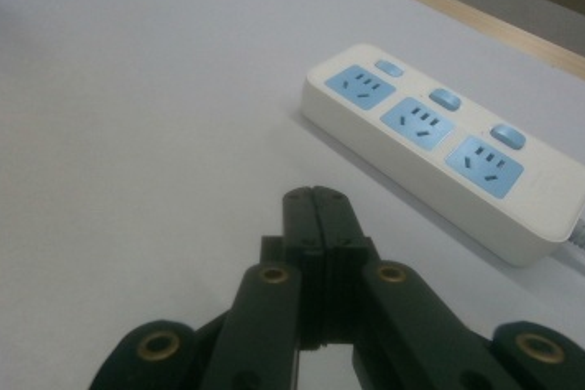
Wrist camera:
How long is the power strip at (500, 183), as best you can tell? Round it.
A ruler laid along the power strip at (500, 183) would read about 16 centimetres.

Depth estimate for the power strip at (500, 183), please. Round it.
Seen from the camera, the power strip at (500, 183) lies at a depth of 18 centimetres.

